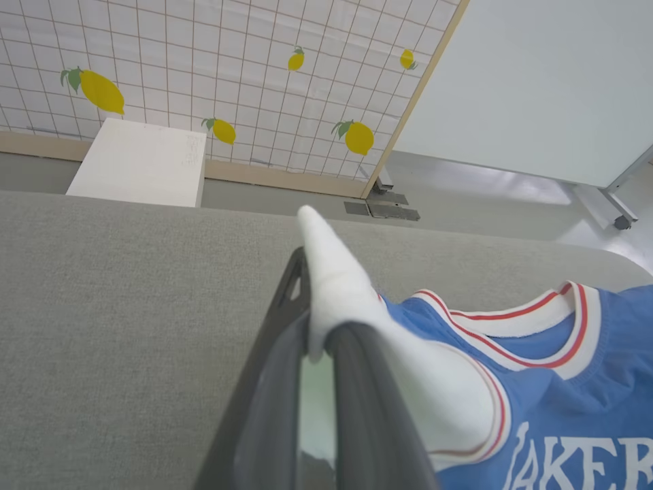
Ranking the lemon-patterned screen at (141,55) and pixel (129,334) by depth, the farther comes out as the lemon-patterned screen at (141,55).
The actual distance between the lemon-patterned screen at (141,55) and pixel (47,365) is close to sixty-three centimetres.
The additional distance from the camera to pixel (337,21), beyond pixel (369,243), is twenty-four centimetres.
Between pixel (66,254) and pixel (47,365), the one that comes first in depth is pixel (47,365).
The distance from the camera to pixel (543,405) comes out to twenty-two centimetres.
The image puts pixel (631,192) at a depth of one hundred seventy-two centimetres.
